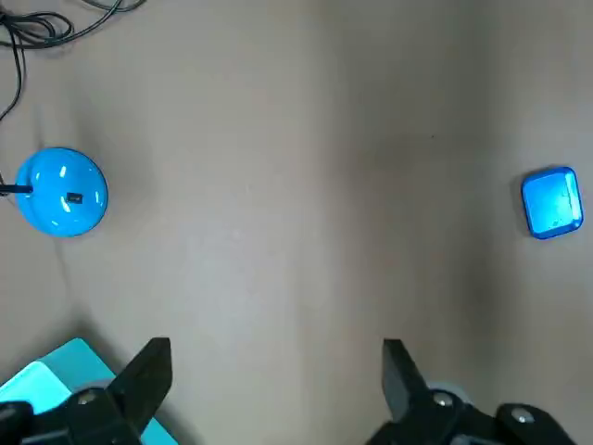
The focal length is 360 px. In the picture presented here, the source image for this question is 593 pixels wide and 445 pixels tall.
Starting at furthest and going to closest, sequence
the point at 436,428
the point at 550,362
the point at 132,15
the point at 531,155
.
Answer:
1. the point at 550,362
2. the point at 531,155
3. the point at 132,15
4. the point at 436,428

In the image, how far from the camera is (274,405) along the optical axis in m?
0.630

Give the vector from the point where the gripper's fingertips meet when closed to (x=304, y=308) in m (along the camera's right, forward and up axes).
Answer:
(0.019, 0.449, -0.085)

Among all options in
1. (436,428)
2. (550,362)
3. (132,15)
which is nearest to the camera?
(436,428)

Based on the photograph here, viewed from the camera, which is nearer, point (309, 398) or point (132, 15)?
point (132, 15)

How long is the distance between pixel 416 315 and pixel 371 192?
22.4 centimetres

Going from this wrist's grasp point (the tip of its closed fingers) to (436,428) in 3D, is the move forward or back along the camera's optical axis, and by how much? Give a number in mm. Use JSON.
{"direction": "back", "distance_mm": 74}

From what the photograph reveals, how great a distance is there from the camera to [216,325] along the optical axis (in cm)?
60.9

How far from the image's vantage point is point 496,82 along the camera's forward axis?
0.556m

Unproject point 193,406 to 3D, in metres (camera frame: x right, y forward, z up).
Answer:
(-0.185, 0.630, -0.315)

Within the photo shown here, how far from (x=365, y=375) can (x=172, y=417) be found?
13.74 inches

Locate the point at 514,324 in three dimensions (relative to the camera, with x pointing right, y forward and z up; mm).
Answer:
(372, 612, -167)

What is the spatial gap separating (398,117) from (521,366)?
0.480 metres

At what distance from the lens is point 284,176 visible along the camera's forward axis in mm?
574

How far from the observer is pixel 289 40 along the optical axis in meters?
0.544

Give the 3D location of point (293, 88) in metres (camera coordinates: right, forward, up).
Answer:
(-0.008, 0.554, 0.215)

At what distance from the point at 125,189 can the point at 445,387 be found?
637 millimetres

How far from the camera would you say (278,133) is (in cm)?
56.4

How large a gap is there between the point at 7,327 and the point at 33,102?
0.378 meters

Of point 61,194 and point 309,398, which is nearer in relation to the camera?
point 61,194

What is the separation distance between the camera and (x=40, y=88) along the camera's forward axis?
0.552 m

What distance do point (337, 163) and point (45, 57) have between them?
47.7 centimetres

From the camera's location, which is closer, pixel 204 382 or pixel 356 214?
pixel 356 214

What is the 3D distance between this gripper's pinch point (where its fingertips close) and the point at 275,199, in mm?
435

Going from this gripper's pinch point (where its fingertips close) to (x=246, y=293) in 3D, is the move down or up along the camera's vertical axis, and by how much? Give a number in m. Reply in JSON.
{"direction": "down", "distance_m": 0.059}

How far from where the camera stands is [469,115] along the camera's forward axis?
56.3cm

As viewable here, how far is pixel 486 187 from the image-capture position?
1.901ft
